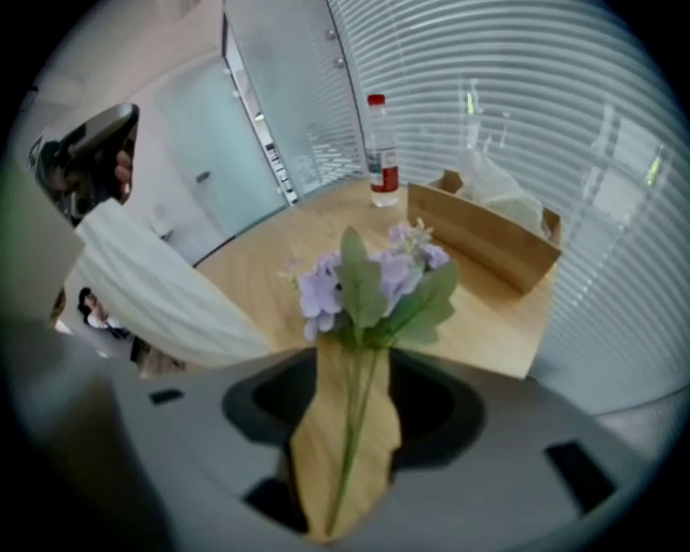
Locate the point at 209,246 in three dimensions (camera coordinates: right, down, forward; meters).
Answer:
(-1.988, -0.363, 1.896)

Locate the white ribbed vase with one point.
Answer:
(151, 297)

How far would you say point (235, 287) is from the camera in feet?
0.874

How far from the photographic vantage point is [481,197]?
17.9 cm

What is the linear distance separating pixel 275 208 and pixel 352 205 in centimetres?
225.1

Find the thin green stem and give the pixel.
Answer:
(349,453)

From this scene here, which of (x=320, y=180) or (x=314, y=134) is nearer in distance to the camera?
(x=314, y=134)

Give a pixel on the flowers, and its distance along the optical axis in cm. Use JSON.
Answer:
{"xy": [373, 285], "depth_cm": 11.7}

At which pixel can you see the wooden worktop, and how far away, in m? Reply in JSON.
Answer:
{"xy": [473, 323], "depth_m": 0.143}

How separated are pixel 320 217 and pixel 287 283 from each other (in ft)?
0.650

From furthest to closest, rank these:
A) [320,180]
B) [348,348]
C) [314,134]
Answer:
[320,180] → [314,134] → [348,348]

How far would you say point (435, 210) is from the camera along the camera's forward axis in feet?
0.723

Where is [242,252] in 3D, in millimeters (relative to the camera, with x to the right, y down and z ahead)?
(-253, -45, 344)

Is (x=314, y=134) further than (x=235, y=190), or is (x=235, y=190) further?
(x=235, y=190)

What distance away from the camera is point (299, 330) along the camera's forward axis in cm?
18.8

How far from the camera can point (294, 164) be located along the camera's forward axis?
3.292 feet

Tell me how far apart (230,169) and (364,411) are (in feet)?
8.269

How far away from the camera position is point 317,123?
522 mm

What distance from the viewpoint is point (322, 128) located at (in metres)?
0.522

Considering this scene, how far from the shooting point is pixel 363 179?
505 millimetres

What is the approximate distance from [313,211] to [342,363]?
36.6 cm
